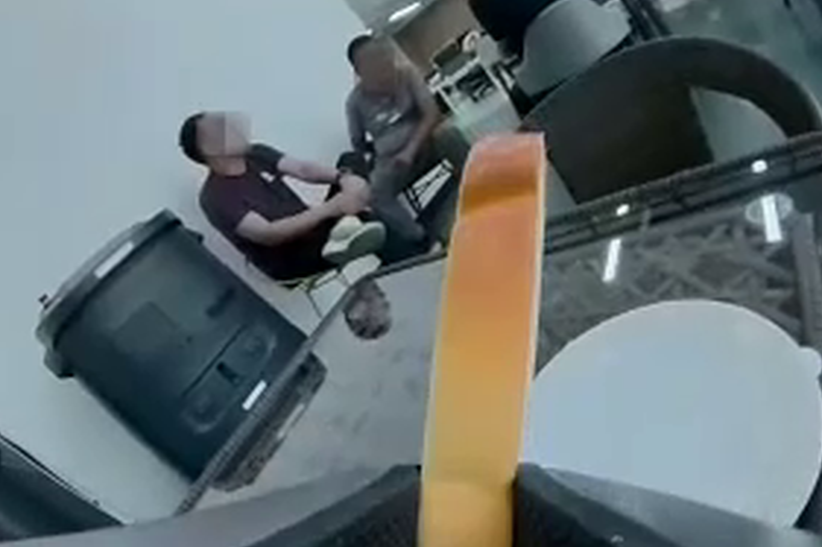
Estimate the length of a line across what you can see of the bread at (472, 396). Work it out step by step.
True span ≈ 2.3 cm
Edges: (432, 391), (527, 403)
Apparent span = sqrt((527 - 432)^2 + (403 - 391)^2) = 96 px
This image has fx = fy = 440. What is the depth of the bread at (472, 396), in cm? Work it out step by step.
Distance from the camera = focal length * true span / apparent span = 440 * 2.3 / 96 = 10.5 cm
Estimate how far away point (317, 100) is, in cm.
257.7
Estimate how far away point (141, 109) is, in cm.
179.2
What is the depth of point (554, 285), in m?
0.364
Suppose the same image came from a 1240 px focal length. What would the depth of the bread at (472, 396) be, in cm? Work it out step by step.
Distance from the camera = focal length * true span / apparent span = 1240 * 2.3 / 96 = 29.7 cm
